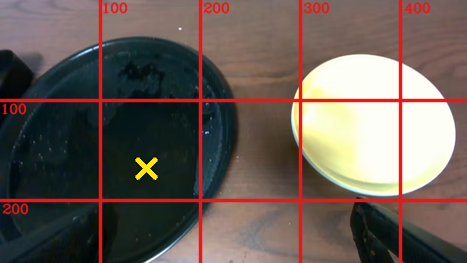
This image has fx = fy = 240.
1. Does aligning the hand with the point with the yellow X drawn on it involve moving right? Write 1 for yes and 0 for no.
0
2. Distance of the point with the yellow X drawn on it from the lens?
324 millimeters
